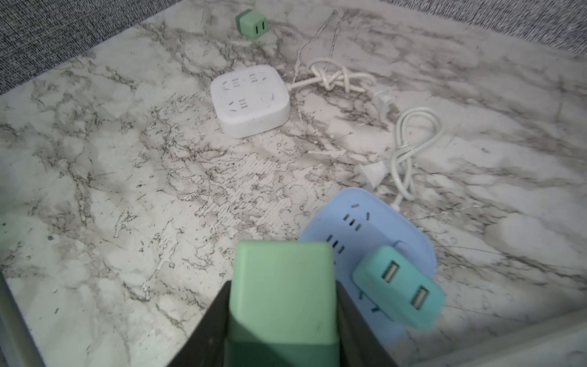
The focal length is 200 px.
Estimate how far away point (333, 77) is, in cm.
30.7
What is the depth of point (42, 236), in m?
0.228
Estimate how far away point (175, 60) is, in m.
0.397
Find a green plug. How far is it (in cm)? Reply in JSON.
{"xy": [282, 276], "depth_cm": 7.8}
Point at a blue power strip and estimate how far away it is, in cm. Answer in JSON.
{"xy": [385, 219], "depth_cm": 18.8}
